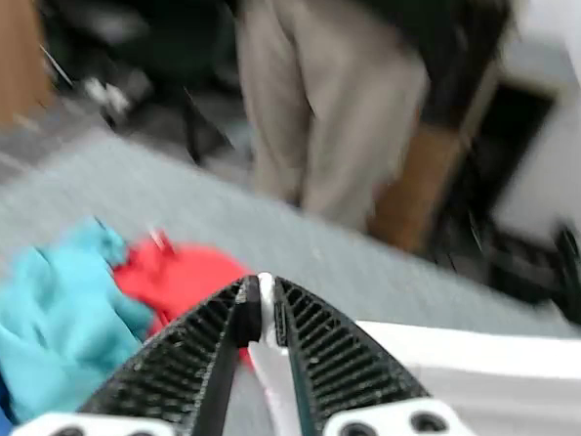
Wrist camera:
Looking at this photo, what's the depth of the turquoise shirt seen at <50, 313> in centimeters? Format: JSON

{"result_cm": 39.7}

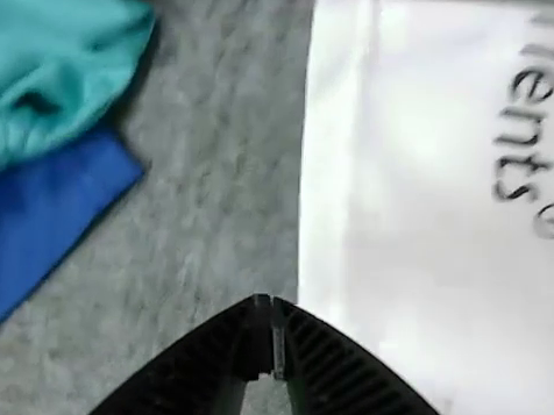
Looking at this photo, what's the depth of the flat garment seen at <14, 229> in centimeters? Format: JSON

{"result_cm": 17.4}

